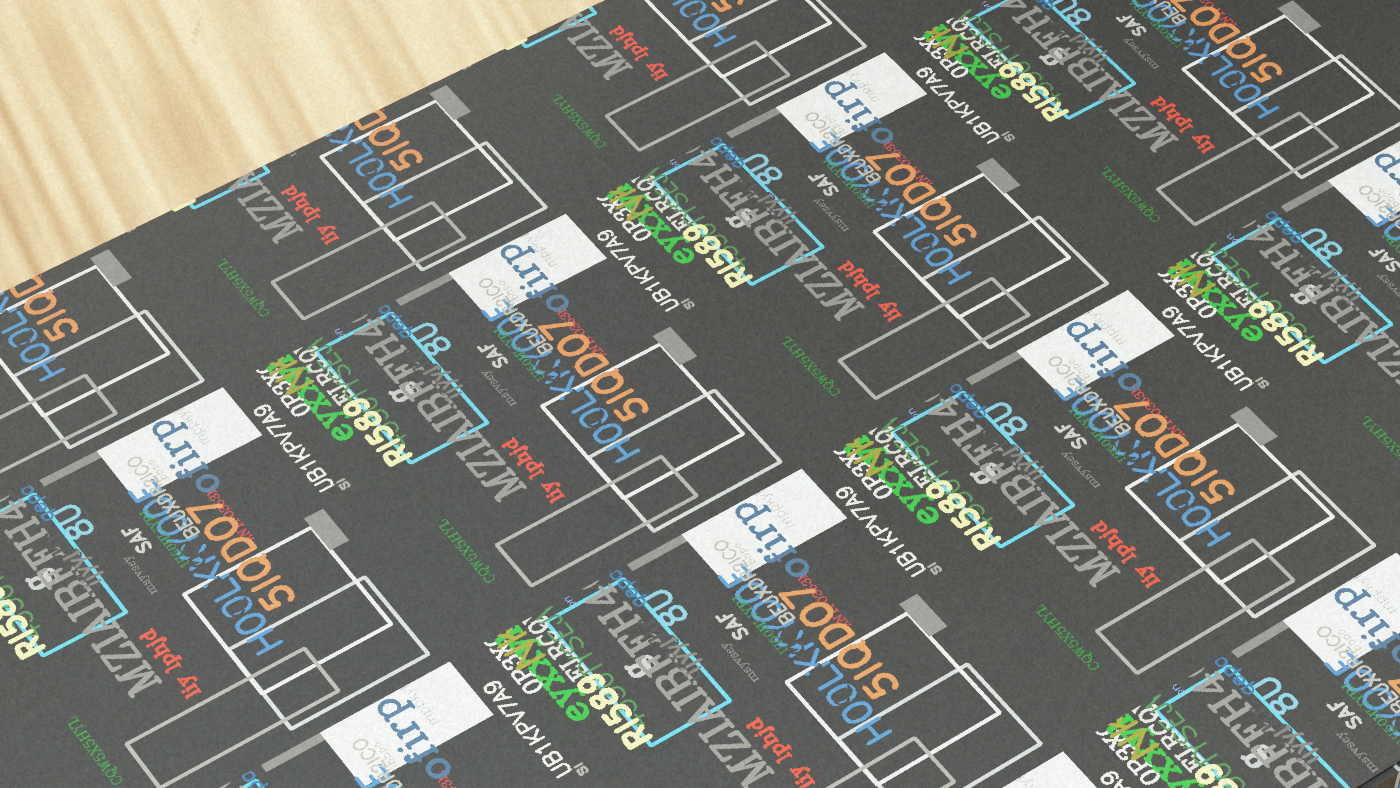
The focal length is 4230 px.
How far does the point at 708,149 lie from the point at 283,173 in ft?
0.194

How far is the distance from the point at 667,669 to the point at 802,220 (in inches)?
3.10

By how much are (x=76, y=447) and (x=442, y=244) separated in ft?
0.193

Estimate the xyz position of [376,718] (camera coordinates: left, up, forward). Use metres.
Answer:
(0.040, -0.040, 0.526)

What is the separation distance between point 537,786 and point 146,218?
12.2 cm

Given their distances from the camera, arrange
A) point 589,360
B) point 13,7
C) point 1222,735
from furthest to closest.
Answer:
point 13,7 > point 589,360 > point 1222,735

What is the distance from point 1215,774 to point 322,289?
0.139 meters

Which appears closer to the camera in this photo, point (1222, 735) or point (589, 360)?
point (1222, 735)

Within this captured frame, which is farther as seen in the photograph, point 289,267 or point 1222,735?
point 289,267

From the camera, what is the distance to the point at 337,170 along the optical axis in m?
0.585

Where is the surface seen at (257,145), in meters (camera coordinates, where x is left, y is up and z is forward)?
(0.064, 0.036, 0.608)

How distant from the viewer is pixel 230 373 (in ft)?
1.842

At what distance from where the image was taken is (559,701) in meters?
0.528

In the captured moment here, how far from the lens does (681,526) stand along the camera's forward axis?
1.791ft

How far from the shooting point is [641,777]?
52.1cm

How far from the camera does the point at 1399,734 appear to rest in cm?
52.6

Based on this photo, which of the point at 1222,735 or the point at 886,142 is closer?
the point at 1222,735

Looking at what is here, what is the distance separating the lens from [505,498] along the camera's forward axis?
54.9cm

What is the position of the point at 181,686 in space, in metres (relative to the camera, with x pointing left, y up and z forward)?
(0.065, -0.037, 0.528)

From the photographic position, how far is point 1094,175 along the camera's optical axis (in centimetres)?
58.7

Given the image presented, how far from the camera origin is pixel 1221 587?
1.774ft

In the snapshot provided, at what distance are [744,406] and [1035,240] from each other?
0.050 meters

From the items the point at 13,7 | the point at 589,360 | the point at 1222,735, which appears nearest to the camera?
the point at 1222,735
